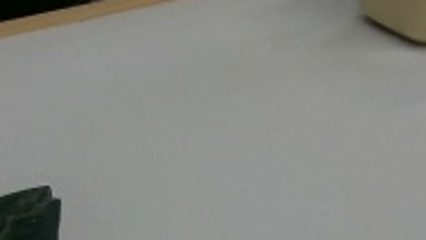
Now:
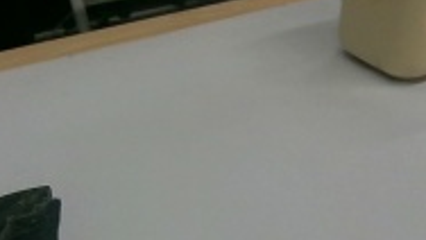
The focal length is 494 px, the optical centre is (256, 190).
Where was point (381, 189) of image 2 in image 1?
[403, 150]
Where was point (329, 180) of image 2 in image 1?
[348, 141]
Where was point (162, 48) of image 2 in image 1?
[175, 14]
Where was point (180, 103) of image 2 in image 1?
[194, 66]
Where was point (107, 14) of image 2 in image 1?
out of view
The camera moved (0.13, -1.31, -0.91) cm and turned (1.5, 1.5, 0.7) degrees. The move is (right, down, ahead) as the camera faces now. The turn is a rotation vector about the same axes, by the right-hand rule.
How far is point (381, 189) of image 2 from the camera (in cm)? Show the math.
Same point in image 1: (403, 150)
Lens distortion: small
Corrected for the turn = (403, 150) rotated by (-1.5, -1.5, -0.7) degrees = (388, 162)
Shift in y = 162 − 189 = -27 px
Pixels from centre = 162 − 190 = -28 px
Depth = (focal length × move down − pixels from centre × move ahead) ÷ shift = (494 × (-1.31) − (-28) × (-0.91)) ÷ (-27) = (-647.14 − 25.48) ÷ (-27) = -672.62 ÷ (-27) = 24.9 cm
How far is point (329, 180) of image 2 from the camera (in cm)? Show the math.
Same point in image 1: (348, 141)
Lens distortion: small
Corrected for the turn = (348, 141) rotated by (-1.5, -1.5, -0.7) degrees = (334, 153)
Shift in y = 153 − 180 = -27 px
Pixels from centre = 153 − 190 = -37 px
Depth = (focal length × move down − pixels from centre × move ahead) ÷ shift = (494 × (-1.31) − (-37) × (-0.91)) ÷ (-27) = (-647.14 − 33.67) ÷ (-27) = -680.81 ÷ (-27) = 25.2 cm
